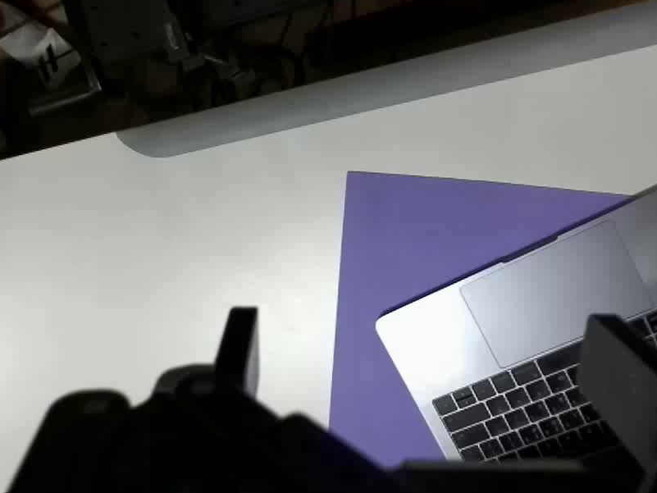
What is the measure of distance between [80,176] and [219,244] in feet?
0.517

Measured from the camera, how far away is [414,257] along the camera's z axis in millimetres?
545

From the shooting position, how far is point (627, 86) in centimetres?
48.8

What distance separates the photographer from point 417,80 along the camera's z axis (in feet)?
1.711

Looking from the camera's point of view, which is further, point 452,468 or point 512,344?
point 512,344

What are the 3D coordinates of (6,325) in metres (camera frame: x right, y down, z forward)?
(-0.354, 0.087, 0.649)

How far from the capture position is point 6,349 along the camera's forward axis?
65.5 centimetres

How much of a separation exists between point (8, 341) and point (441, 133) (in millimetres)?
511

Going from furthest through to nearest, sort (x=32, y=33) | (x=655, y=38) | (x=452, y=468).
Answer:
(x=32, y=33) → (x=655, y=38) → (x=452, y=468)

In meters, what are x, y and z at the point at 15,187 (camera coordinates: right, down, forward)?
(-0.323, -0.061, 0.614)

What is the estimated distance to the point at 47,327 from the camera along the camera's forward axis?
639 mm

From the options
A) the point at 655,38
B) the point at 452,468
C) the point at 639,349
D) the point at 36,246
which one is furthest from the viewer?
the point at 36,246

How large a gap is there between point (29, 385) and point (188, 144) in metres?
0.334

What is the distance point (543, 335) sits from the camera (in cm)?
53.2

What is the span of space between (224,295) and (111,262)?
12.4 centimetres

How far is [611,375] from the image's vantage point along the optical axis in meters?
0.147

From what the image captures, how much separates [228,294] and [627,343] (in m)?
0.481

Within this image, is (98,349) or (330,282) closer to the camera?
(330,282)

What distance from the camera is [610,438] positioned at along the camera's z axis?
538 millimetres

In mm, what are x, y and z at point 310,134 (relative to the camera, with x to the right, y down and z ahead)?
(-17, -100, 544)

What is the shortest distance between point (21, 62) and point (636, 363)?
1372 mm

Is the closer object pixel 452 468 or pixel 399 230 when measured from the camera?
pixel 452 468

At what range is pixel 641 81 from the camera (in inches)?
19.14
